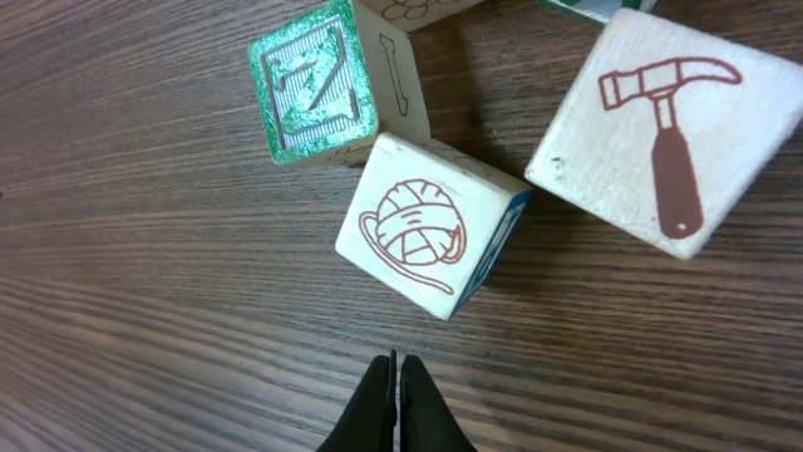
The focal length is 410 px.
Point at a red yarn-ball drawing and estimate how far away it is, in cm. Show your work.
Pixel: (414, 230)
Endpoints: (392, 268), (455, 206)
Size in pixels = √((455 − 392)² + (268 − 206)²) = 88 px
Physical size ≈ 1.9 cm
Distance from the camera = focal length × physical size ÷ size in pixels = 410 × 1.9 ÷ 88 = 8.9 cm
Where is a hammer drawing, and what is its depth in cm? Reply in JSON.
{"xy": [654, 82], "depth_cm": 6.1}
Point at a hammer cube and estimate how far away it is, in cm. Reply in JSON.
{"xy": [675, 121], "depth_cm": 6.1}
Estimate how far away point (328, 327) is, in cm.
13.4
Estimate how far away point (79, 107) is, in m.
0.18
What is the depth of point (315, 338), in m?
0.14
